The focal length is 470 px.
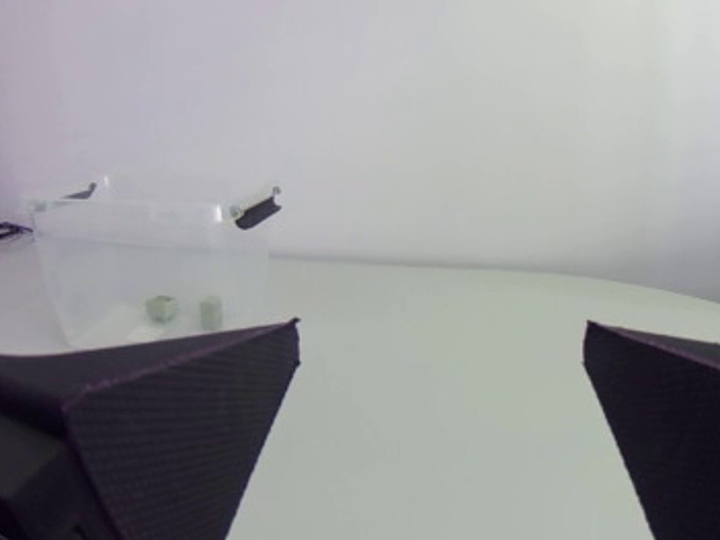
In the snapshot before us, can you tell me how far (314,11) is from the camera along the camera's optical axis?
71.7 centimetres

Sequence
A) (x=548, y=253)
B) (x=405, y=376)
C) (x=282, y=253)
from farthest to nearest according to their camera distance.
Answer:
(x=282, y=253), (x=548, y=253), (x=405, y=376)

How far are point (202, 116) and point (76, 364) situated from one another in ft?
2.775

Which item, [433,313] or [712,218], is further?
[712,218]

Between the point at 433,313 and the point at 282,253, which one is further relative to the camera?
the point at 282,253

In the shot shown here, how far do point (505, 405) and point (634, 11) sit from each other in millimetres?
703

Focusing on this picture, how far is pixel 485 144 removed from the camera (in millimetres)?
747

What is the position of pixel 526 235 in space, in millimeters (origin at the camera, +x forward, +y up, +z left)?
(787, 59, -292)

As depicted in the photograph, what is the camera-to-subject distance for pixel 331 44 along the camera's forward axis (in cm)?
73.2

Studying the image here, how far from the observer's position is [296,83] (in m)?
0.763

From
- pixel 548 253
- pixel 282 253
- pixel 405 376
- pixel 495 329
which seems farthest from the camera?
pixel 282 253

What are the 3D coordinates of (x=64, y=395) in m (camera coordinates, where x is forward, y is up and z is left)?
(0.048, -0.016, 0.037)

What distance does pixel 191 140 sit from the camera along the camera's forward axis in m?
0.826

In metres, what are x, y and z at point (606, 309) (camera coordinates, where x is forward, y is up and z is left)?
(0.610, -0.064, -0.352)

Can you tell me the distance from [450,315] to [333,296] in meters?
0.177

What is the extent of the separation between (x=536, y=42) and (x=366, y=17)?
0.295 metres

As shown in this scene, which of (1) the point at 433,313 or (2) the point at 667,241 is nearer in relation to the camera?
(1) the point at 433,313

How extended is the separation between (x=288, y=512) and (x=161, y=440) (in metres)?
0.299

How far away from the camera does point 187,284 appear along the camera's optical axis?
1.502 feet

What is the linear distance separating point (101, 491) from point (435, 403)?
16.36 inches

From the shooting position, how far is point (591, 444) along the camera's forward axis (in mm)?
356

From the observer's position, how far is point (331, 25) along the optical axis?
0.721 meters

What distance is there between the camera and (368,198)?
2.652 feet
